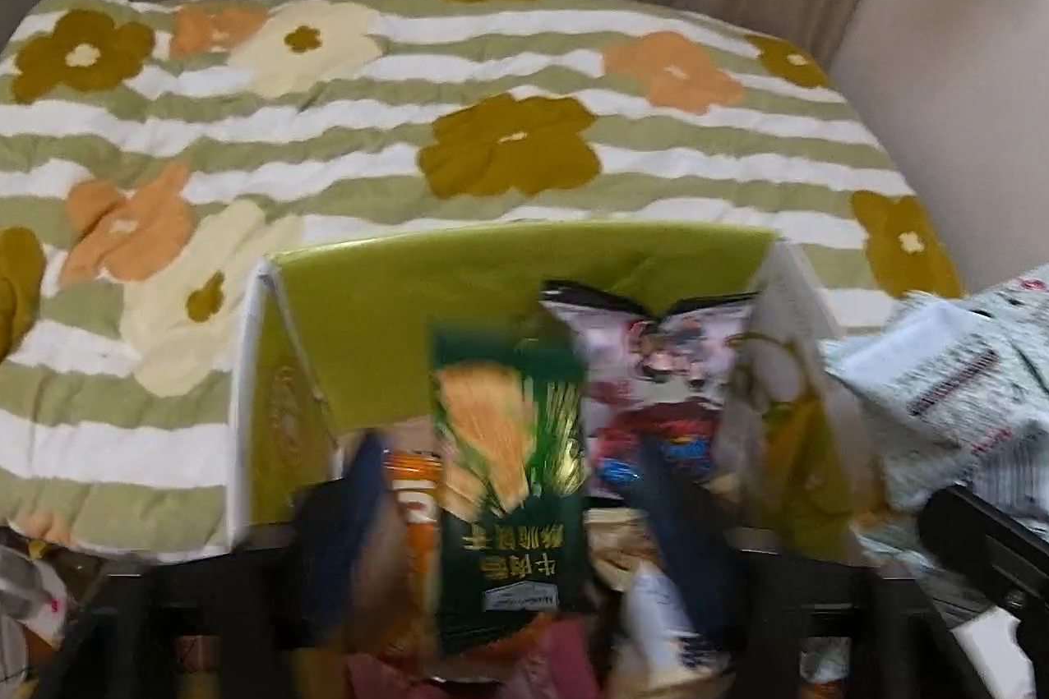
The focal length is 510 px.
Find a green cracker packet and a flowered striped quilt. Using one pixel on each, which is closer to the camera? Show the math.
Green cracker packet: pixel (514, 554), depth ≈ 10.9 cm
Flowered striped quilt: pixel (144, 175), depth ≈ 57.7 cm
Comparison: 10.9 < 57.7
Answer: green cracker packet
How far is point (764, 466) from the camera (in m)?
0.25
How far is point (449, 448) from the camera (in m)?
0.12
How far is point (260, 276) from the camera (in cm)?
17.6
